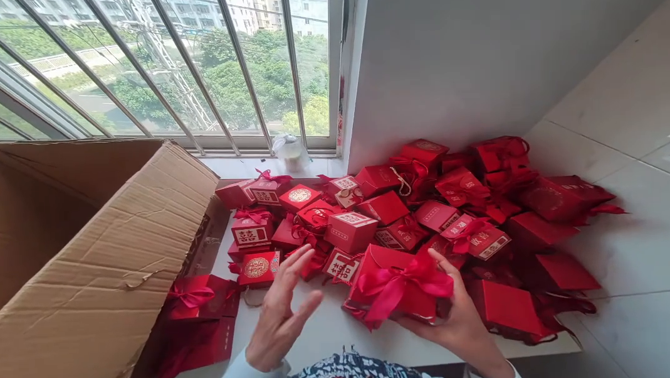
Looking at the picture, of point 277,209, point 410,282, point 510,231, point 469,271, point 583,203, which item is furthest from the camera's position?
point 277,209

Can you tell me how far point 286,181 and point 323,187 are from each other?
0.140 m

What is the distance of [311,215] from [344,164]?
1.105ft

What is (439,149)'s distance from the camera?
502mm

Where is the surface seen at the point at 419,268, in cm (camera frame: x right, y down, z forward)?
(10.4, 12.9, 24.0)

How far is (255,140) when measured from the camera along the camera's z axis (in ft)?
2.522

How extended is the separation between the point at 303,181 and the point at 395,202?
35.8 centimetres

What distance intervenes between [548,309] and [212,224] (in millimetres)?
931

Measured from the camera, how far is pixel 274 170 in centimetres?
92.0

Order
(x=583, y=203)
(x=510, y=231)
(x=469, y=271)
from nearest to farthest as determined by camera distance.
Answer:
(x=583, y=203), (x=510, y=231), (x=469, y=271)

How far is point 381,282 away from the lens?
0.223m

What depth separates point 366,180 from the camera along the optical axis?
553mm

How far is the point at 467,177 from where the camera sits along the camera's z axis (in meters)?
0.466

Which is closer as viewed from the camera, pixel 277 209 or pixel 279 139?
pixel 279 139

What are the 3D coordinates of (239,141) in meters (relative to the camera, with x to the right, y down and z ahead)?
(-0.369, -0.245, 0.777)

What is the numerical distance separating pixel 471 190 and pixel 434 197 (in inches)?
4.58

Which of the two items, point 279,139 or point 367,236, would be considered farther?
point 279,139

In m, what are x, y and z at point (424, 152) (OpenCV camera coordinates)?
(0.234, -0.125, 0.503)

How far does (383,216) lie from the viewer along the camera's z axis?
51.4 centimetres

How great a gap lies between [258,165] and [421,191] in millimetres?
715

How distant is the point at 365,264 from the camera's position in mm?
255

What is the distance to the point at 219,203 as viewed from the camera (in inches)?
26.58

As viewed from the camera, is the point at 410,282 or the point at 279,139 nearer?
the point at 410,282
